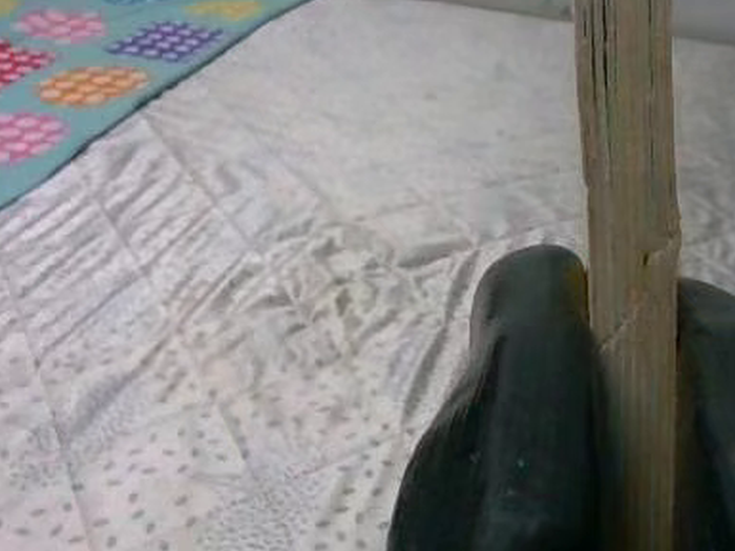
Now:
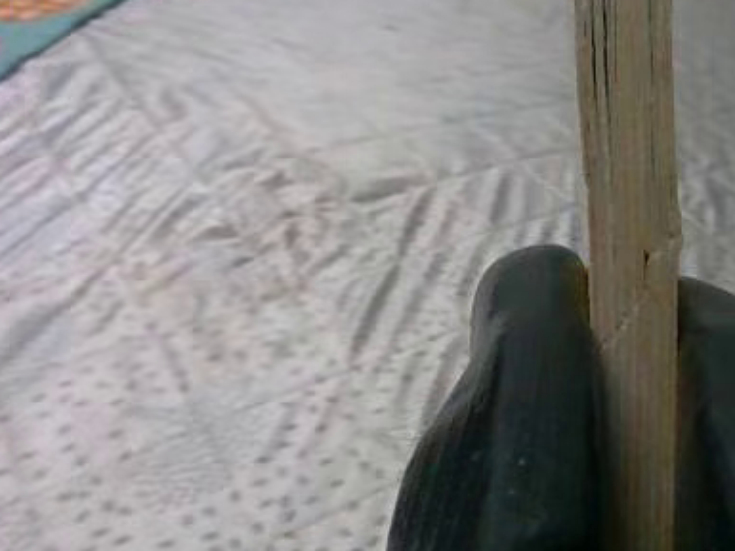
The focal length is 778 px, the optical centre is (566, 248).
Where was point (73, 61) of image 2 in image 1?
[135, 141]
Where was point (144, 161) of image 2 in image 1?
[201, 233]
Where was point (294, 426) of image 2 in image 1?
[352, 490]
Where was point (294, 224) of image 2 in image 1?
[345, 290]
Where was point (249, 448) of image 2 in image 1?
[308, 513]
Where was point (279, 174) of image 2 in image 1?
[329, 242]
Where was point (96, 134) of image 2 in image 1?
[157, 209]
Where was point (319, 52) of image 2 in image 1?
[364, 123]
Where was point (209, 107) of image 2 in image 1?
[261, 180]
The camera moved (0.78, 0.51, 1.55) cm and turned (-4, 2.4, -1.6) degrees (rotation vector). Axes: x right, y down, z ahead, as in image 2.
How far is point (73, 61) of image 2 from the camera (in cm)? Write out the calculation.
In image 1: (135, 141)
Lens distortion: small
Corrected for the turn = (135, 141) rotated by (4, -2.4, 1.6) degrees = (89, 69)
Disparity in x = 89 - 73 = 16 px
Pixels from centre = 89 - 566 = -477 px
Depth = (focal length × move right - pixels from centre × move ahead) / disparity = (778 × 0.78 - (-477) × 1.55) / 16 = (606.84 - (-739.35)) / 16 = 1346.19 / 16 = 84.1 cm
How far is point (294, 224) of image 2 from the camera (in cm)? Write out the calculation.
In image 1: (345, 290)
Lens distortion: small
Corrected for the turn = (345, 290) rotated by (4, -2.4, 1.6) degrees = (309, 229)
Disparity in x = 309 - 294 = 15 px
Pixels from centre = 309 - 566 = -257 px
Depth = (focal length × move right - pixels from centre × move ahead) / disparity = (778 × 0.78 - (-257) × 1.55) / 15 = (606.84 - (-398.35)) / 15 = 1005.19 / 15 = 67.0 cm
